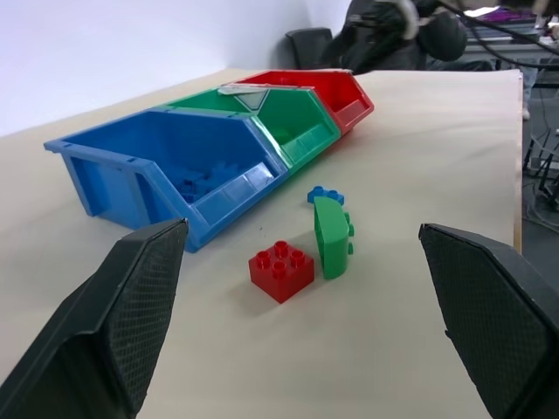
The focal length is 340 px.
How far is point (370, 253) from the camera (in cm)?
24.9
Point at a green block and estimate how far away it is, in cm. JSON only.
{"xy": [334, 230], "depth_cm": 22.9}
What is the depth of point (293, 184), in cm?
35.9
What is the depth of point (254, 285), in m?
0.234
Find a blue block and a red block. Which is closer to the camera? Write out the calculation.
Blue block: pixel (138, 168), depth ≈ 23.9 cm
Red block: pixel (280, 270), depth ≈ 21.0 cm
Compare the depths: 21.0 < 23.9
Answer: red block
